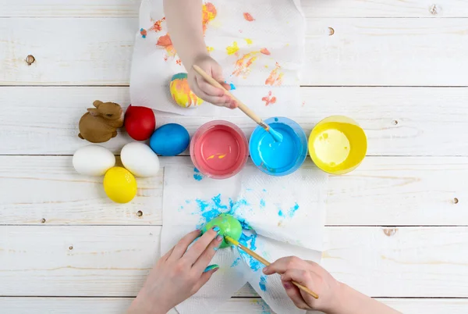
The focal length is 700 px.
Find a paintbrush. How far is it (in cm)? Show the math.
Location: (267, 264)
Opposite edges: (225, 236), (317, 297)
Span in the image = √((317 - 225)² + (297 - 236)²) = 110 px
True span ≈ 14.2 cm
Depth = focal length × true span / span in the image = 700 × 14.2 / 110 = 90.4 cm
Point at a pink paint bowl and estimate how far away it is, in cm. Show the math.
Location: (219, 149)
Opposite edges: (198, 129), (240, 169)
Span in the image = √((240 - 198)² + (169 - 129)²) = 58 px
True span ≈ 8.2 cm
Depth = focal length × true span / span in the image = 700 × 8.2 / 58 = 99.0 cm
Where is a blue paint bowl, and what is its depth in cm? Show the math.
Location: (278, 151)
Opposite edges: (254, 163), (303, 131)
Span in the image = √((303 - 254)² + (163 - 131)²) = 59 px
True span ≈ 8.2 cm
Depth = focal length × true span / span in the image = 700 × 8.2 / 59 = 97.3 cm
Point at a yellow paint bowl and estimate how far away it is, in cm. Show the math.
Location: (338, 144)
Opposite edges: (309, 148), (366, 141)
Span in the image = √((366 - 309)² + (148 - 141)²) = 57 px
True span ≈ 8.2 cm
Depth = focal length × true span / span in the image = 700 × 8.2 / 57 = 100.7 cm
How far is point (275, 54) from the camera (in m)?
0.998
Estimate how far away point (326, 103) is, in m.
0.996
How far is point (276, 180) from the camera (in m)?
0.980
